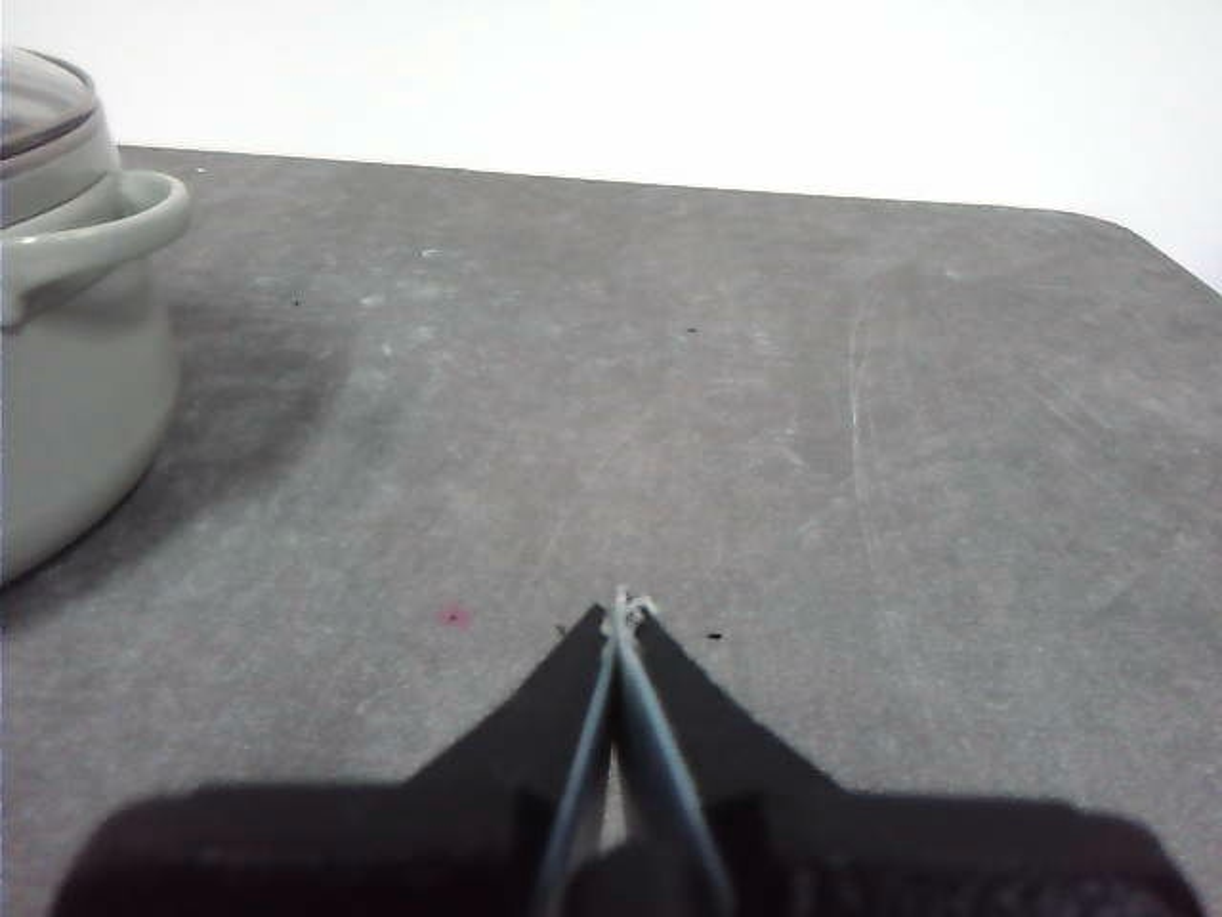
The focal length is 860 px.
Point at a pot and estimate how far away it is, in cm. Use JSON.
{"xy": [65, 346], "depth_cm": 25.9}
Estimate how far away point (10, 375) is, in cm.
24.7
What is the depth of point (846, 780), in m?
0.250
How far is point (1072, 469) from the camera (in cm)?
39.6
